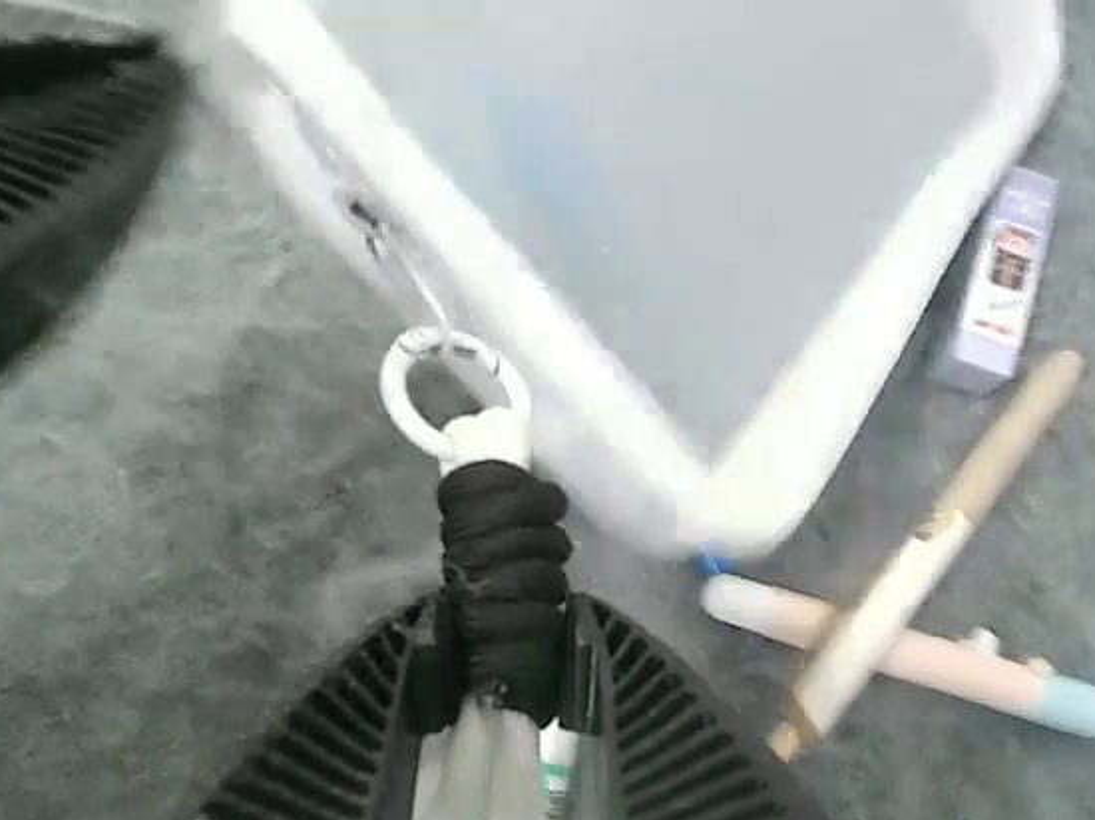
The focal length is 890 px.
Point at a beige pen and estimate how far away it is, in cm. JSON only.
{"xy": [861, 635], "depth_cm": 20.6}
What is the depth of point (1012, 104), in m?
0.25
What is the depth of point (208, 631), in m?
0.21
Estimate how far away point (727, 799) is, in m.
0.09
